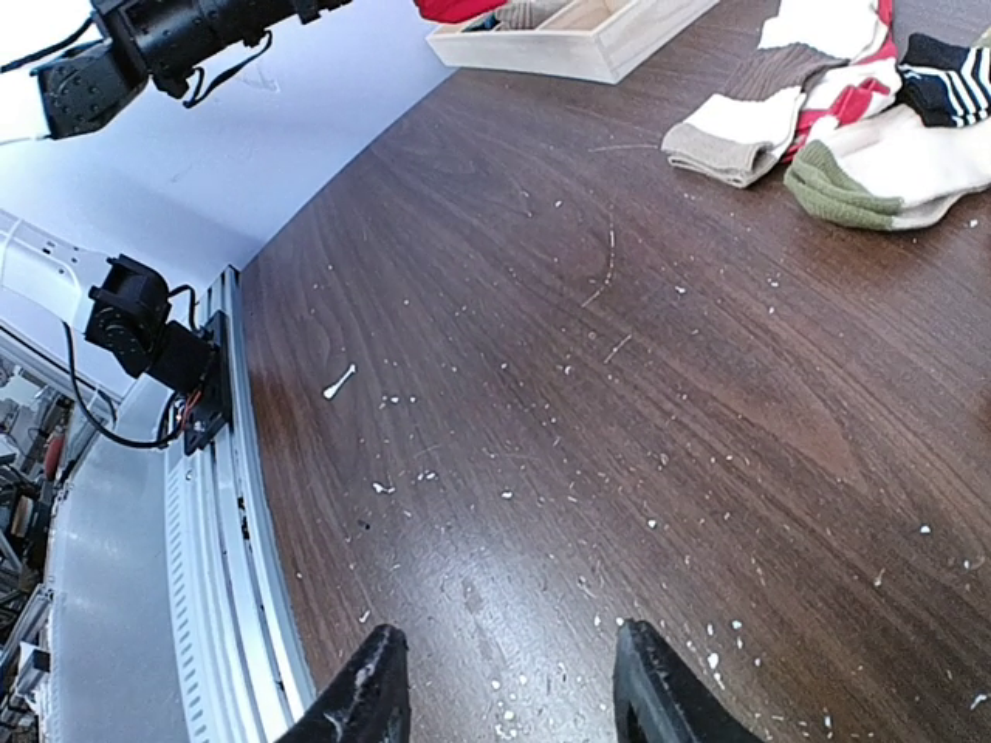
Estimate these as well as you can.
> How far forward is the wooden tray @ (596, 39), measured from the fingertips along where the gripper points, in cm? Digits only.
36.0
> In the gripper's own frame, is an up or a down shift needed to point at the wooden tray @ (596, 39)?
up
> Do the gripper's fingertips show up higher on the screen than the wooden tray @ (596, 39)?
no
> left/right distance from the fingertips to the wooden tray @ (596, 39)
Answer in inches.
2.8 to the right
